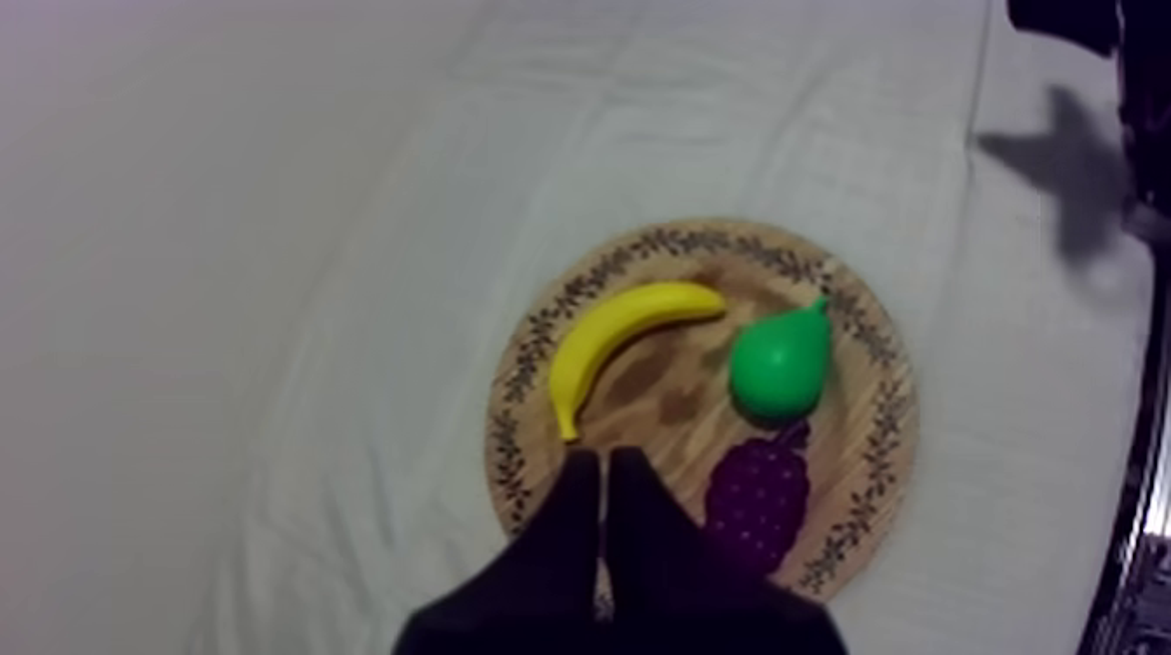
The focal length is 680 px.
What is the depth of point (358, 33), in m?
0.612
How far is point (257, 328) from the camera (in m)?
0.606
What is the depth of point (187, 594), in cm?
57.6
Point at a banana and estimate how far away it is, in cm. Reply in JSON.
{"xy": [656, 303], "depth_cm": 49.8}
